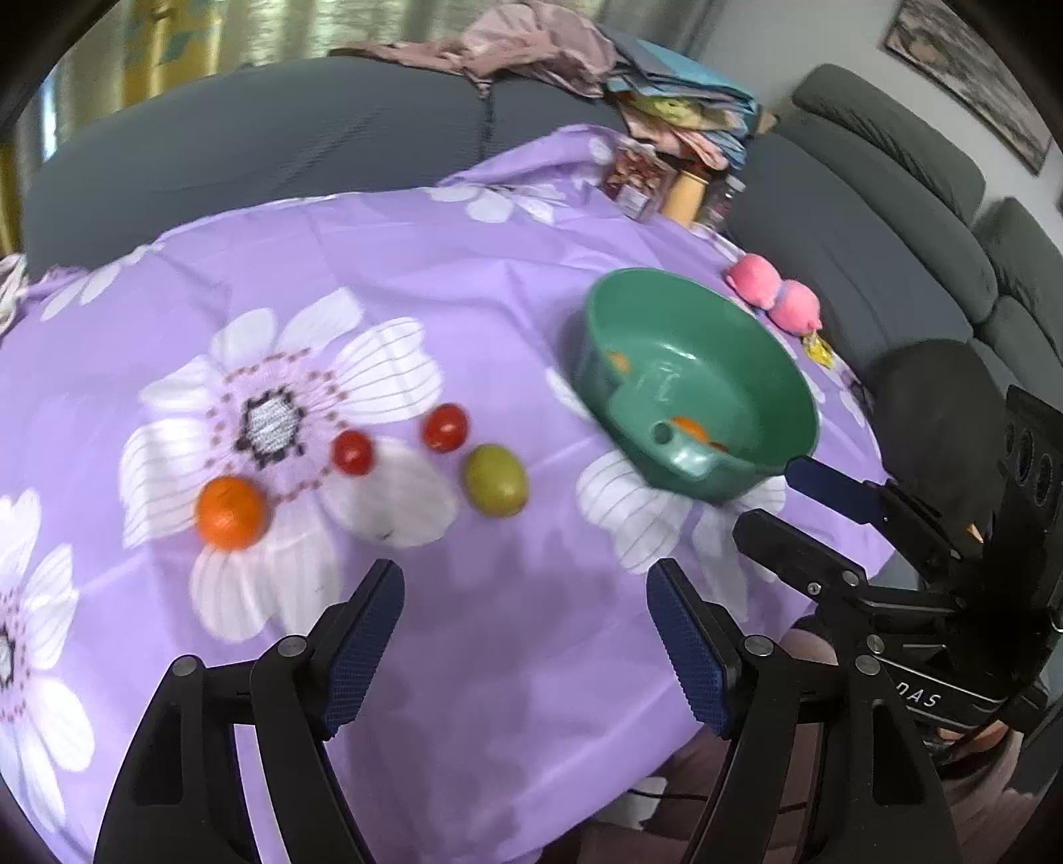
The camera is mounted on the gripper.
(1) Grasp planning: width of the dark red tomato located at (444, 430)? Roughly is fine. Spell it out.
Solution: twenty-eight millimetres
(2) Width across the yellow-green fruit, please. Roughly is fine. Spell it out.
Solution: thirty-six millimetres
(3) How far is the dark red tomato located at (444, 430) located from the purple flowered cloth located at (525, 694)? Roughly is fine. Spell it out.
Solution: one hundred fifty-two millimetres
